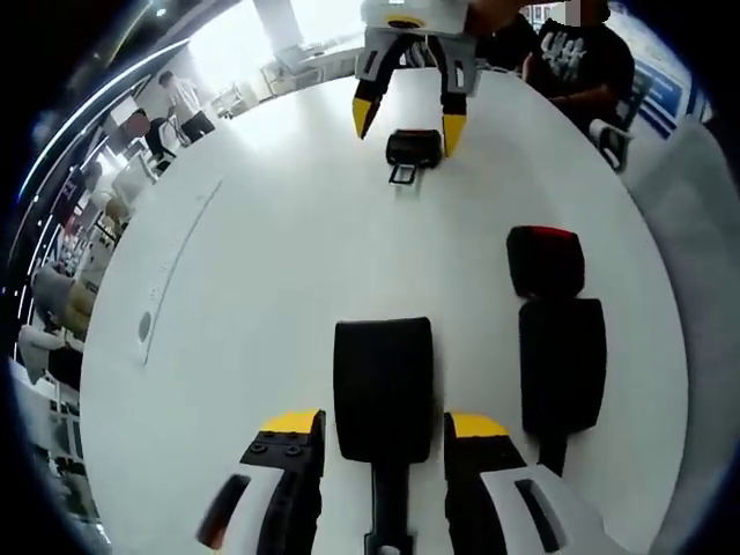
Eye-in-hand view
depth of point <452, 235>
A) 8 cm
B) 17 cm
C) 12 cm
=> B
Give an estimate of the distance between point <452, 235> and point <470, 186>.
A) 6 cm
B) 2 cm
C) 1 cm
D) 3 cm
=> A
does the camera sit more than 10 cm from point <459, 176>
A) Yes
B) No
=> A
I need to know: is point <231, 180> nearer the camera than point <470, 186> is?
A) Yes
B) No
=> B
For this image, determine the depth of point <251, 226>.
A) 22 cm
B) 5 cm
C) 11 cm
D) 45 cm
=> A
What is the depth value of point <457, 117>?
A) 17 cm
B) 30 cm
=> A
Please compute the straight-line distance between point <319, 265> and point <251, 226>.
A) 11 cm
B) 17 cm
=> A
